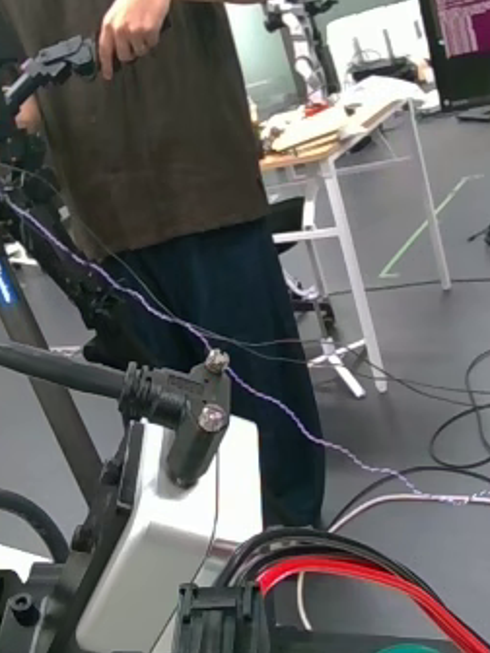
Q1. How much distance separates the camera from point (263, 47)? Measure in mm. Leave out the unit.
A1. 4704

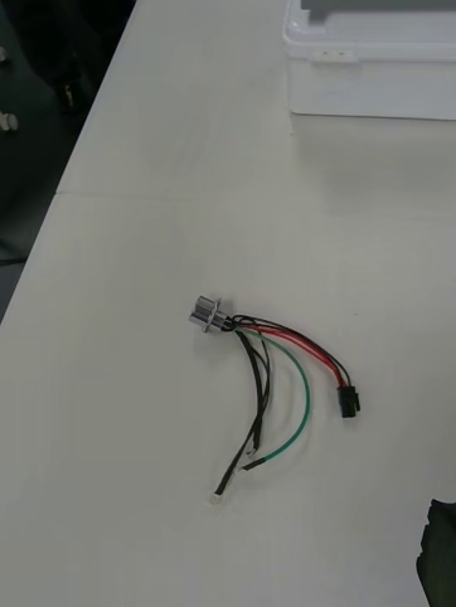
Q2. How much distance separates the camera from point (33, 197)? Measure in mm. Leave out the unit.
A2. 1505

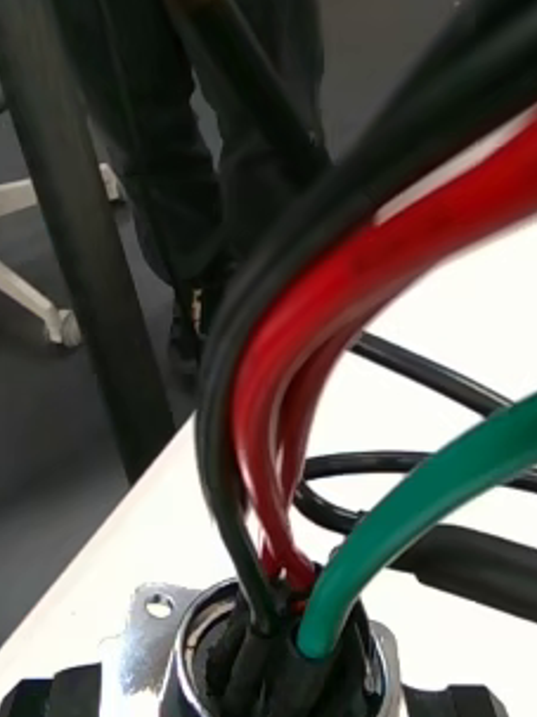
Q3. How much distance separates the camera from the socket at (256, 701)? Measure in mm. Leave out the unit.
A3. 93

